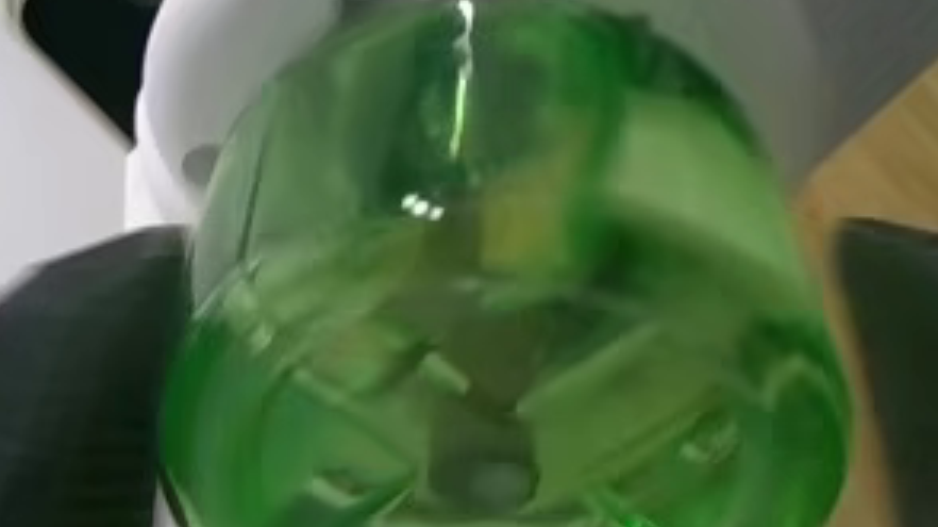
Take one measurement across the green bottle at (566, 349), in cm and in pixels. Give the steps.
True size ≈ 4.6 cm
Endpoints: (191, 280), (847, 401)
Size in the image = √((847 − 191)² + (401 − 280)²) = 667 px
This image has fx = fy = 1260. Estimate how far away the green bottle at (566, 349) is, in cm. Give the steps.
Distance from the camera = focal length × true size ÷ size in the image = 1260 × 4.6 ÷ 667 = 8.7 cm
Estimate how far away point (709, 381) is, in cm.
8.4
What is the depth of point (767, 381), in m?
0.083
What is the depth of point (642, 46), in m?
0.099
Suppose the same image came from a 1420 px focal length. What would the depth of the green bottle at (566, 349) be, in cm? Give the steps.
Distance from the camera = focal length × true size ÷ size in the image = 1420 × 4.6 ÷ 667 = 9.8 cm
